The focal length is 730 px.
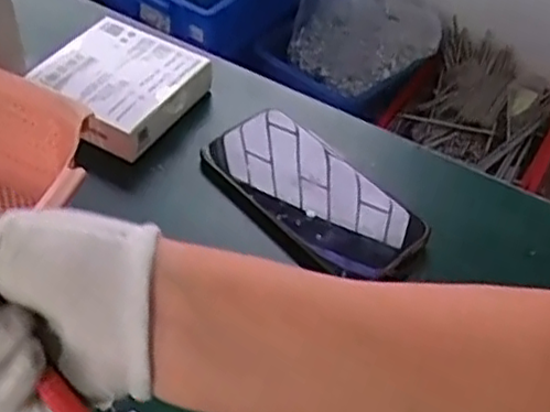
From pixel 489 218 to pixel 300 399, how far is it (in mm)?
243

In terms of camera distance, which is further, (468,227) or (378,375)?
(468,227)

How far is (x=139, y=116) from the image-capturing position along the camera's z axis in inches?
19.75

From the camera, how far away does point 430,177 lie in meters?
0.51

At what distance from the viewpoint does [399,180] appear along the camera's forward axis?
50.5 centimetres

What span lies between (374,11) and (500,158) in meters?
0.38

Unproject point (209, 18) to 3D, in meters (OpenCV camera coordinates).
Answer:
(-0.116, -0.336, 1.310)

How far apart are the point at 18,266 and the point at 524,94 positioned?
1.25 meters

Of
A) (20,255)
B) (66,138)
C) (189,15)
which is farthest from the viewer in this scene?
(189,15)

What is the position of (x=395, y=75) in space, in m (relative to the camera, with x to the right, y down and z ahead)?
(0.232, -0.252, 1.409)

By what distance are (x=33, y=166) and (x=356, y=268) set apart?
0.728 ft

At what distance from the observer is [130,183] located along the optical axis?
1.689 feet

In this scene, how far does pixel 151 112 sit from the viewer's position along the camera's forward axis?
1.662ft

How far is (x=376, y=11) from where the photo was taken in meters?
1.30

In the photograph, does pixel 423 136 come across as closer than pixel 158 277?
No

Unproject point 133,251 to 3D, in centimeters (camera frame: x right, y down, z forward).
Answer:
(-5.6, 1.8, 28.9)

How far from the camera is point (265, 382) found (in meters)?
0.30

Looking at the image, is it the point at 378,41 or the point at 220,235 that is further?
the point at 378,41

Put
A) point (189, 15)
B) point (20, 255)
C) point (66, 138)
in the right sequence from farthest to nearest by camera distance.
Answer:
point (189, 15) > point (66, 138) > point (20, 255)

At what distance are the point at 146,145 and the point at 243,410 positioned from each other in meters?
0.25

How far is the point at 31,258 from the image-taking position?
28.3cm

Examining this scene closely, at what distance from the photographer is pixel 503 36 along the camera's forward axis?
1.50 metres

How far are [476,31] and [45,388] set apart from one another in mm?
1397
